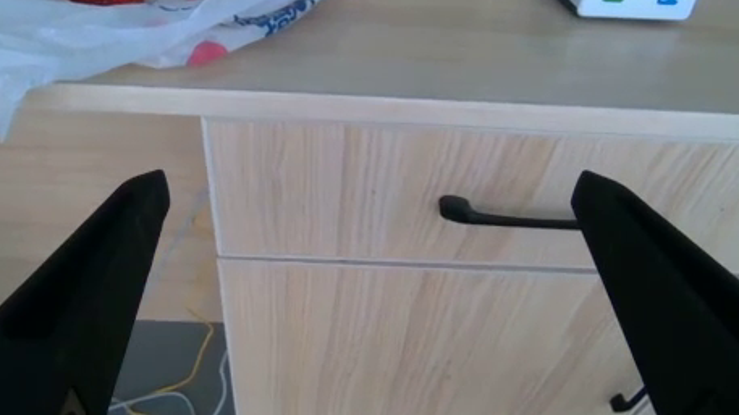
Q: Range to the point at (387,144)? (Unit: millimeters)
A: 359 mm.
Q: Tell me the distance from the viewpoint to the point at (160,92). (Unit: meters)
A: 0.317 m.
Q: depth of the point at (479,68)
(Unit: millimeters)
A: 374 mm.
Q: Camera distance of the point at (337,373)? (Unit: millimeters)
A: 553 mm.
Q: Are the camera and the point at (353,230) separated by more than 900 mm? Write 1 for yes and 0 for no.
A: 0
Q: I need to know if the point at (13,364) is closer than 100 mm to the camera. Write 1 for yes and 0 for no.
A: 1
